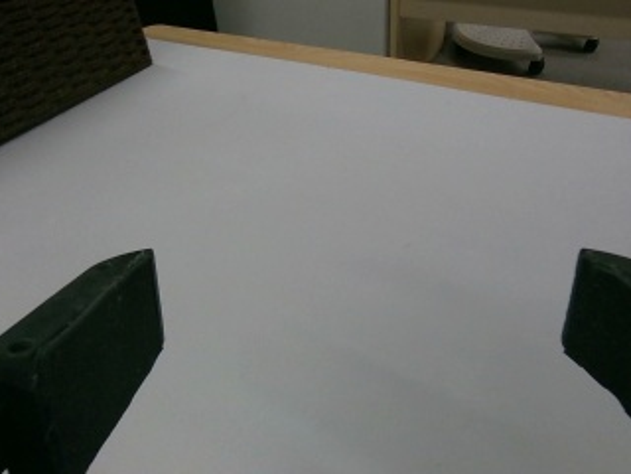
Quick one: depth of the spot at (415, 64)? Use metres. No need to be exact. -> 0.52 metres
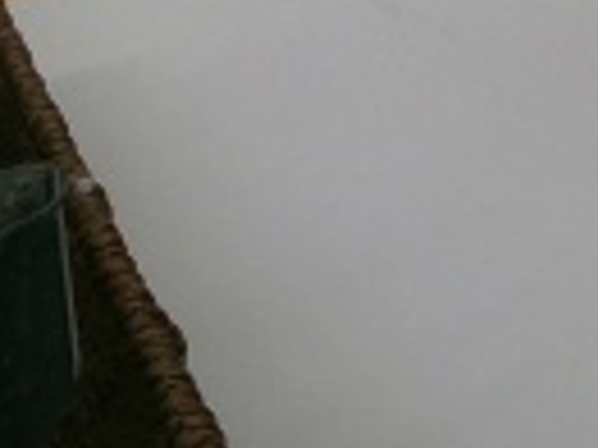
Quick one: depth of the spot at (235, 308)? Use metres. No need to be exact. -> 0.31 metres
